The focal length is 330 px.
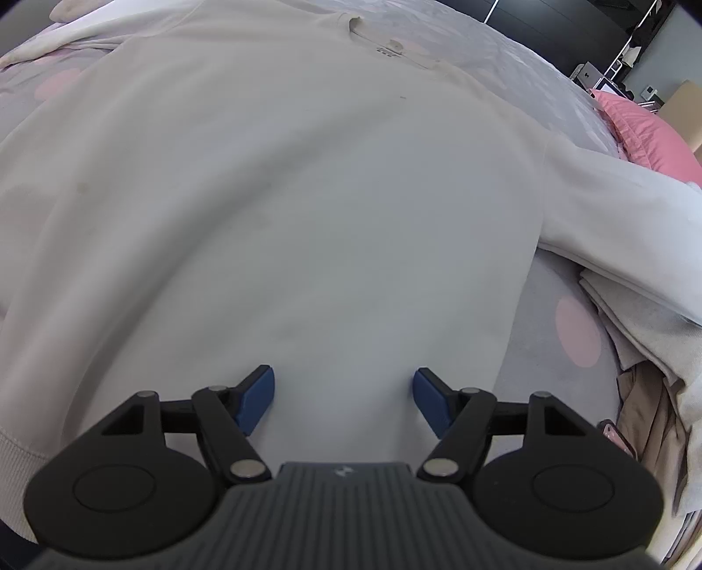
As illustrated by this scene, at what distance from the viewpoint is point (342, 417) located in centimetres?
16.0

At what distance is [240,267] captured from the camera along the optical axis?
0.595 feet

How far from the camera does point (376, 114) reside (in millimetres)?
289

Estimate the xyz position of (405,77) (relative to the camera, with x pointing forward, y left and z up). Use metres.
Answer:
(0.359, -0.077, 0.286)

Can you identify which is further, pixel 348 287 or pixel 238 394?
pixel 348 287

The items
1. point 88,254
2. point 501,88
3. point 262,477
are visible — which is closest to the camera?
point 262,477

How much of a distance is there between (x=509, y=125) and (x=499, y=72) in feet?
1.002

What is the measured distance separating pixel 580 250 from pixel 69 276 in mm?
401

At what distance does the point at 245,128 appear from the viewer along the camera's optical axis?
0.234 meters

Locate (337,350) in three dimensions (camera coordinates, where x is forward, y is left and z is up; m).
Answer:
(0.175, 0.005, -0.030)

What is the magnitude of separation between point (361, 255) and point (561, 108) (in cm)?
77.4

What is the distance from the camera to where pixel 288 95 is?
269mm

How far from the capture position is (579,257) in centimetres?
25.2

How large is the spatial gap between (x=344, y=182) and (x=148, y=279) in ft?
0.493

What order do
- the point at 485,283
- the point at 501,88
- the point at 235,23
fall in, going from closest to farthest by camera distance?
the point at 485,283 < the point at 235,23 < the point at 501,88

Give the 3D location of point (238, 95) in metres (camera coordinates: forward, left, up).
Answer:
(0.252, 0.101, 0.184)

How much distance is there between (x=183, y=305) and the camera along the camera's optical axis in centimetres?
16.3

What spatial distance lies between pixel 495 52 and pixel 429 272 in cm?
85.5

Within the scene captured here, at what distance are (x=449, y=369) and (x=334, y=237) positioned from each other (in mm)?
108

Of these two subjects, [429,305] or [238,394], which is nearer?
[238,394]

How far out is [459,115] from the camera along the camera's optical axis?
34.6 cm

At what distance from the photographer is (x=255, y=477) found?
54 millimetres

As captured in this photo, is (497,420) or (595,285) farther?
(595,285)
